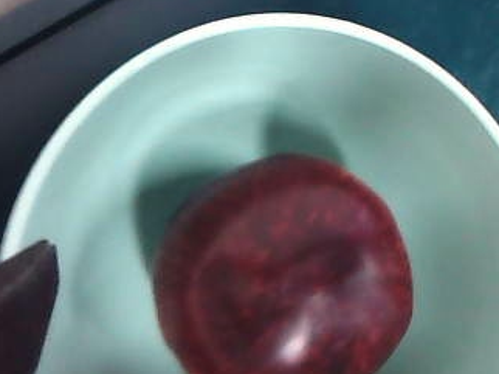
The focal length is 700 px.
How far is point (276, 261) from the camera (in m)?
0.154
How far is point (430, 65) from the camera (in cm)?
16.8
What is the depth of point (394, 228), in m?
0.170
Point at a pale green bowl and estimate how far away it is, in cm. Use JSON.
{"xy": [443, 163], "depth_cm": 18.0}
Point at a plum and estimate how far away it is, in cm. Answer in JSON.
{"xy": [284, 292], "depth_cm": 15.1}
